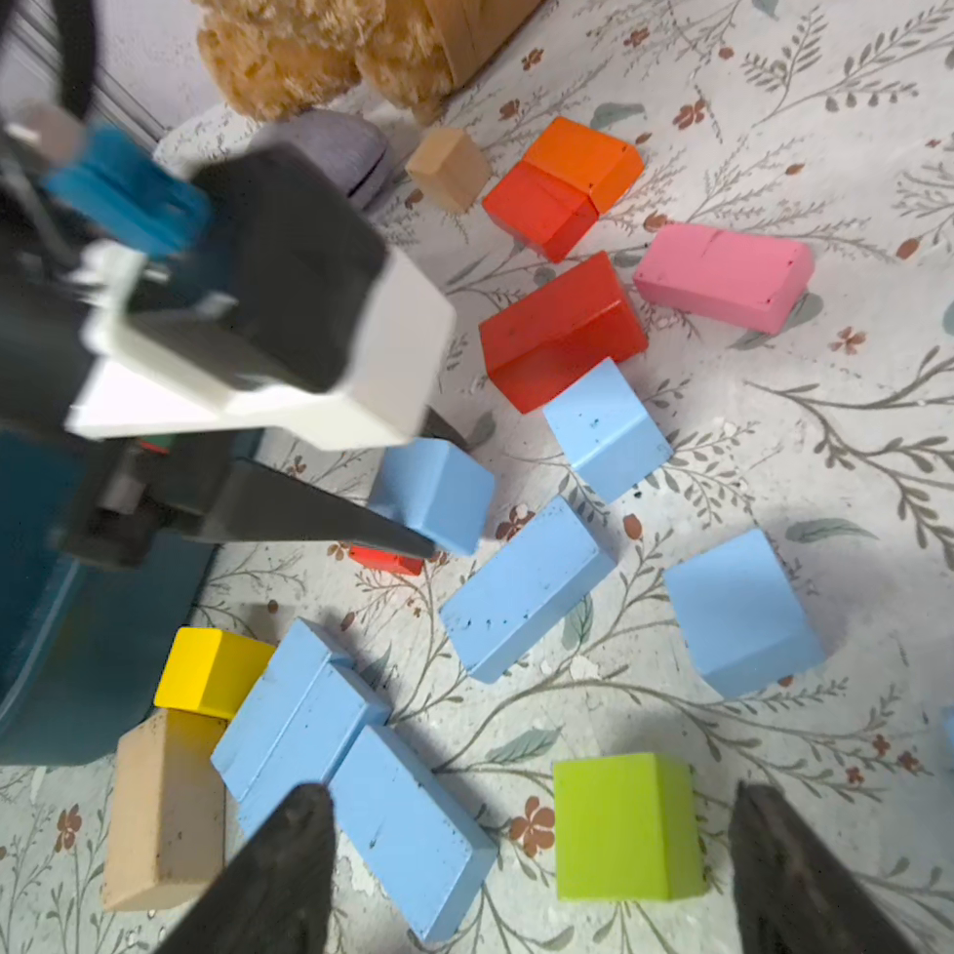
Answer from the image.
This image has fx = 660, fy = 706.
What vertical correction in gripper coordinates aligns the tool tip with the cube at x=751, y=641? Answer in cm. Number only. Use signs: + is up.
-2.7

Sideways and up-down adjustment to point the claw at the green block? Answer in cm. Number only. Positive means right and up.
[+2.2, -6.5]

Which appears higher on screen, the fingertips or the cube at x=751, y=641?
The cube at x=751, y=641.

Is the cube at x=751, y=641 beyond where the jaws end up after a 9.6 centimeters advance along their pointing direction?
No.

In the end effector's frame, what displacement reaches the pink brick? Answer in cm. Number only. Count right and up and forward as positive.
[+6.8, +3.5, +17.9]

